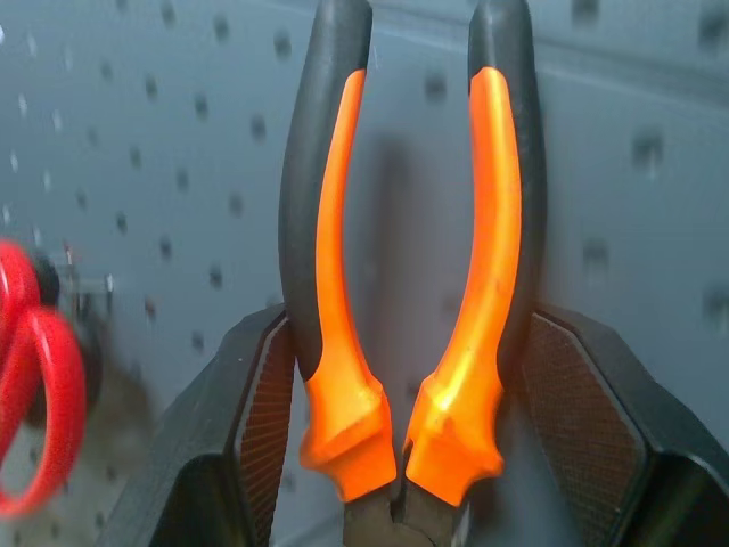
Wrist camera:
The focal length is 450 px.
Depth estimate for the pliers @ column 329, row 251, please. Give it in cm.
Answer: 8.2 cm or so.
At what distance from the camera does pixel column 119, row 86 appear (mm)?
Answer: Around 153 mm.
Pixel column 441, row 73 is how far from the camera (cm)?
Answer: Looks like 10.9 cm.
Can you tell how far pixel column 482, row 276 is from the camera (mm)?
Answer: Roughly 82 mm.
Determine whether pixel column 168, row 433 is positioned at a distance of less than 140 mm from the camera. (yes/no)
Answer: yes
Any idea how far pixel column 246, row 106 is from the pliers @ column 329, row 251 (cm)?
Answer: Estimated: 7.1 cm.
